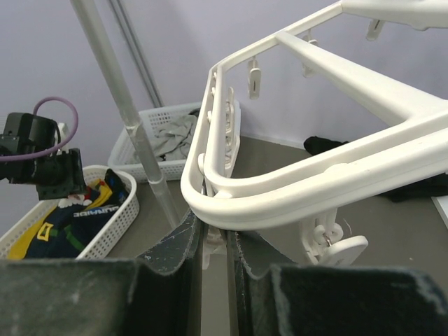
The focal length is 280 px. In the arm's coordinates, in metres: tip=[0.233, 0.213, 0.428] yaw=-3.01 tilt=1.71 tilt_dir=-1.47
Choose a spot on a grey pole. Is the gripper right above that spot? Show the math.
Grey pole: pixel (86, 10)
Going straight down, the gripper lands at: (217, 207)
Offset right in the image ~ -0.112 m
Offset up in the image ~ 0.193 m
Image right, in the arm's axes = (cos(yaw), sin(yaw)) = (cos(-3.01), sin(-3.01)) = (-0.991, -0.131)
Image up, in the arm's axes = (-sin(yaw), cos(yaw)) = (0.131, -0.991)
Move = offset right * image right + offset up * image up = -0.112 * (-0.991, -0.131) + 0.193 * (0.131, -0.991) = (0.136, -0.177) m
Goal = tip + move = (0.233, 0.213) + (0.136, -0.177) = (0.369, 0.036) m
Length of the move = sqrt(0.136**2 + (-0.177)**2) = 0.223 m
Lined up (within 0.02 m)? 0.223 >= 0.02, so no
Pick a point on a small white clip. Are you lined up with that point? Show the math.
Small white clip: pixel (254, 80)
Going straight down, the gripper lands at: (217, 207)
Offset right in the image ~ 0.038 m
Offset up in the image ~ 0.244 m
Image right, in the arm's axes = (cos(yaw), sin(yaw)) = (cos(-3.01), sin(-3.01)) = (-0.991, -0.131)
Image up, in the arm's axes = (-sin(yaw), cos(yaw)) = (0.131, -0.991)
Move = offset right * image right + offset up * image up = 0.038 * (-0.991, -0.131) + 0.244 * (0.131, -0.991) = (-0.006, -0.247) m
Goal = tip + move = (0.233, 0.213) + (-0.006, -0.247) = (0.227, -0.034) m
Length of the move = sqrt((-0.006)**2 + (-0.247)**2) = 0.247 m
Lined up (within 0.02 m)? 0.247 >= 0.02, so no
